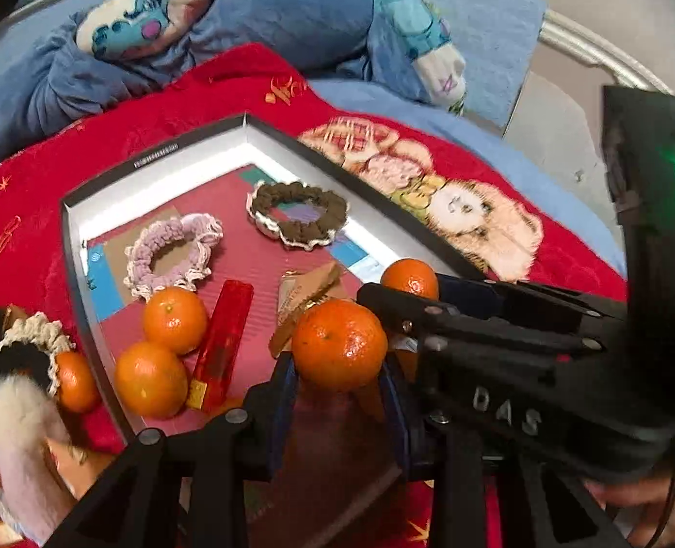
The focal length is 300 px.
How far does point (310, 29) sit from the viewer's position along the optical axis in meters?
0.408

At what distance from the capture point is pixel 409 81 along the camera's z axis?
48.4 cm

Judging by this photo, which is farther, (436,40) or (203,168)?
(436,40)

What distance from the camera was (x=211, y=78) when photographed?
0.410 m

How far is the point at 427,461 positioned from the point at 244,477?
0.152 ft

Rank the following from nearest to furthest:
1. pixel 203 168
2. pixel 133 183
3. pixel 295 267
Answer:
pixel 295 267 → pixel 133 183 → pixel 203 168

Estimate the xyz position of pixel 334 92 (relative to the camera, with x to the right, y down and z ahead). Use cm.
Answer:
(-0.5, -31.1, 44.1)

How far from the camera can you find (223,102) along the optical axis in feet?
1.149

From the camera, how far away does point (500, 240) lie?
25.2 cm

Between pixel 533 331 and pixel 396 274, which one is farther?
pixel 396 274

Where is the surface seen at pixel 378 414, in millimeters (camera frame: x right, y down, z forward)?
(22, 73, 140)

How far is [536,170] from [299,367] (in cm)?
54.1

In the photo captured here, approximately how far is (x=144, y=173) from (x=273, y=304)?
18.7 cm

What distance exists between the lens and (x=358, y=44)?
0.492 metres

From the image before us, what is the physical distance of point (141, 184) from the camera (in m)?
0.224

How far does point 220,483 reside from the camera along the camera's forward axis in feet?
0.159

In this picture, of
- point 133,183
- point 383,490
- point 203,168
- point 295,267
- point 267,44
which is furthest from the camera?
point 267,44

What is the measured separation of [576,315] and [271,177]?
0.253m

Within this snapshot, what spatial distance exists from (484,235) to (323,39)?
19.16 inches

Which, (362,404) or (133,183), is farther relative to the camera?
(133,183)

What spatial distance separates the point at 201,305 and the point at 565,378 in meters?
0.166

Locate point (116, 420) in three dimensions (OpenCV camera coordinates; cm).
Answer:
(-10.0, 6.5, 9.3)

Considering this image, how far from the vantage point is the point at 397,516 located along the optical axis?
0.373 ft
